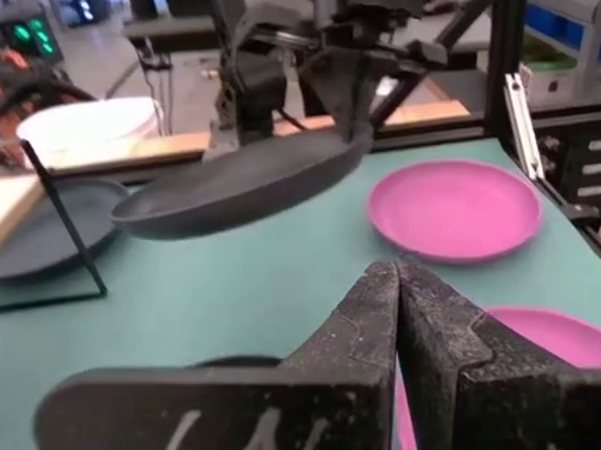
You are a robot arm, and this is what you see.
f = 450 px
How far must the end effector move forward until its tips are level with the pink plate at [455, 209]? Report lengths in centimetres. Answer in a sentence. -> Moving straight along its axis, the tool tip reaches the level of the pink plate at [455, 209] after 40.2 centimetres.
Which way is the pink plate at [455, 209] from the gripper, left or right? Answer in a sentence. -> To reach the pink plate at [455, 209], the hand has to go right.
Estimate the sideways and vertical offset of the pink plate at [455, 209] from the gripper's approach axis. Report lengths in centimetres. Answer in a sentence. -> To center the pink plate at [455, 209] on the tool axis, the gripper moves 10.6 centimetres right and 12.9 centimetres down.
